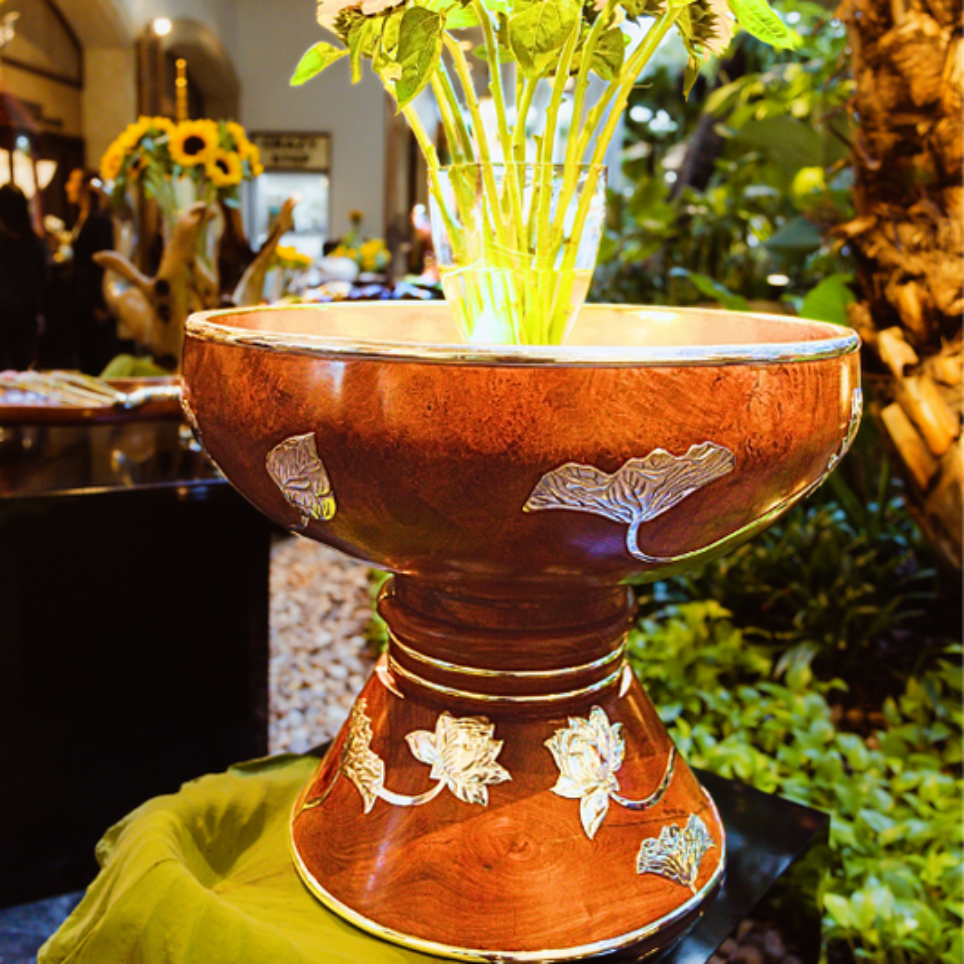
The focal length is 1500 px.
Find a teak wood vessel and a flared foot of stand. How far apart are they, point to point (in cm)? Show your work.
Teak wood vessel: pixel (514, 592), depth: about 106.6 cm
Flared foot of stand: pixel (509, 789), depth: about 111.9 cm
Gap across the image: about 15.1 cm
Depth gap = 111.9 - 106.6 = 5.3 cm
Straight-line distance = sqrt(gap across the image^2 + depth gap^2) = sqrt(15.1^2 + 5.3^2) = 16.0 cm
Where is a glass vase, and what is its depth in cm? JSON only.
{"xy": [516, 246], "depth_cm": 120.1}
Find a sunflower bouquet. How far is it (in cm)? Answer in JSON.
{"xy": [181, 161], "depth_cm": 324.2}
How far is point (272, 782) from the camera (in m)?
1.32
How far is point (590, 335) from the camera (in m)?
1.37
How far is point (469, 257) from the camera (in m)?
1.22
